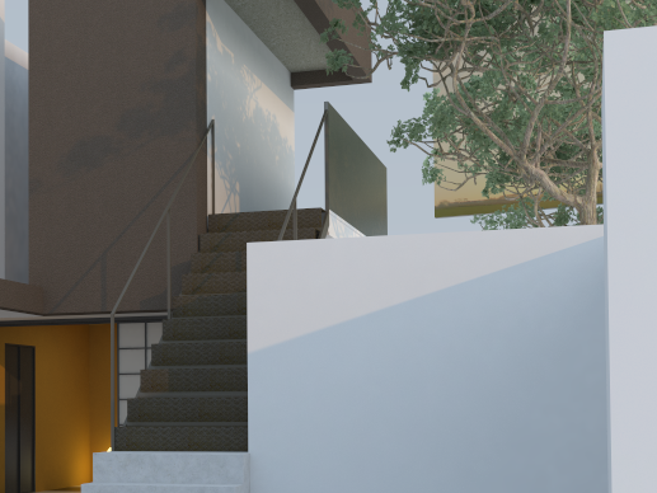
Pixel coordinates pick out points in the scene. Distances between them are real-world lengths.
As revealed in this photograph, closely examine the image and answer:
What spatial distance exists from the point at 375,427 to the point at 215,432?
1.25 meters

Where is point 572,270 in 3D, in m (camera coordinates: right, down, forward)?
(1.61, 0.16, 7.58)

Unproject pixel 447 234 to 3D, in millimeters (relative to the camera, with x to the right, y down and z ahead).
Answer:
(812, -75, 7802)

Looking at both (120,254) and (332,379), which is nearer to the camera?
(332,379)

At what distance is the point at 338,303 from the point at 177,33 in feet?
13.3

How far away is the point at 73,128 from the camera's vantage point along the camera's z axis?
35.9 feet

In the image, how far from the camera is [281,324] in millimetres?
7982

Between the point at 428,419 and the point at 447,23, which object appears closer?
the point at 428,419

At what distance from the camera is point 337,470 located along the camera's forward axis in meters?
7.75

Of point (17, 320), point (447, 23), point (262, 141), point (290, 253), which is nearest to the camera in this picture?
point (290, 253)

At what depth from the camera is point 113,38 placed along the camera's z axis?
35.9 feet

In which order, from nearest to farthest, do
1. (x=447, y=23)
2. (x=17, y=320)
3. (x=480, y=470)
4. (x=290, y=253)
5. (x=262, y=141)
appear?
1. (x=480, y=470)
2. (x=290, y=253)
3. (x=447, y=23)
4. (x=17, y=320)
5. (x=262, y=141)

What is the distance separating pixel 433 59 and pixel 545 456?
387 centimetres

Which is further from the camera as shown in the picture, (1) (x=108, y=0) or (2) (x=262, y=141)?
(2) (x=262, y=141)

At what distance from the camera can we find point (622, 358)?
3.55 meters

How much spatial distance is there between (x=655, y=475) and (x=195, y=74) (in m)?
7.92

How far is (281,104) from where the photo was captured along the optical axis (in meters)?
13.7

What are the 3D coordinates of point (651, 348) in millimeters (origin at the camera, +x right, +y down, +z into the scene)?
(995, 320, 3531)

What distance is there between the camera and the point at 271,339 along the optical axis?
7.98 metres

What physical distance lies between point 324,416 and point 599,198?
1461 centimetres

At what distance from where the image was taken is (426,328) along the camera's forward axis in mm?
7744

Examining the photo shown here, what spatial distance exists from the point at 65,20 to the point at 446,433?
5.96 meters

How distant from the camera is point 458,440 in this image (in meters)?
7.59
